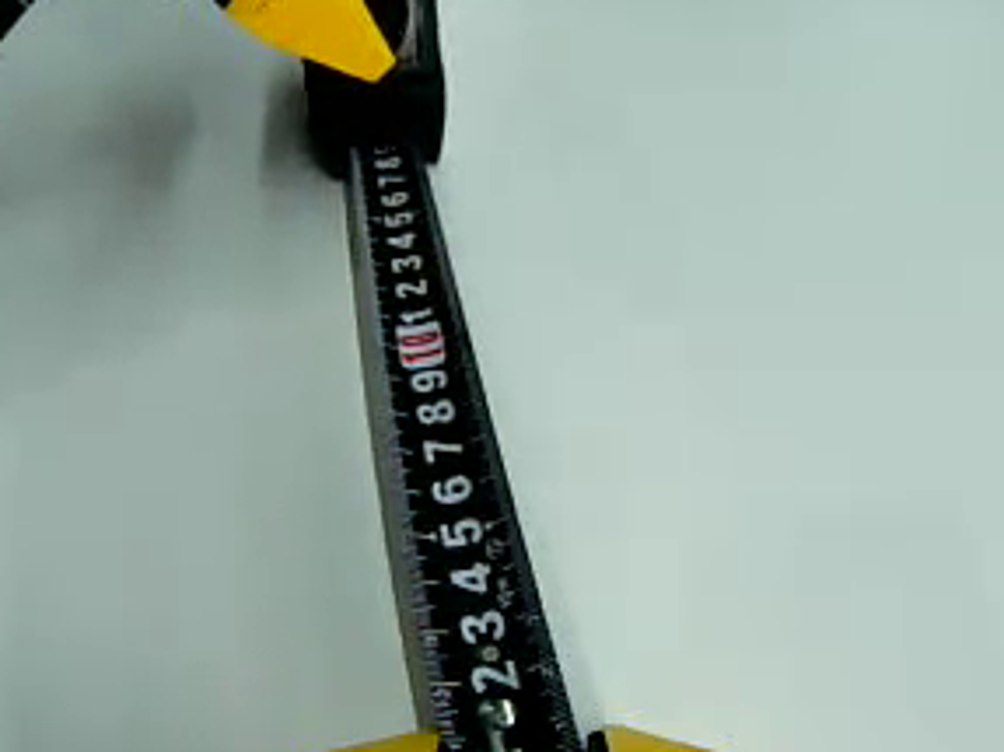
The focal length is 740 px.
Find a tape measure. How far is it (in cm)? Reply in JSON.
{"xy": [481, 645], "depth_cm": 12.0}
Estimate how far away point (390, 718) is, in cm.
12.9
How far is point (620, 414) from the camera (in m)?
0.174
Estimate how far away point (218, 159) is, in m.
0.252
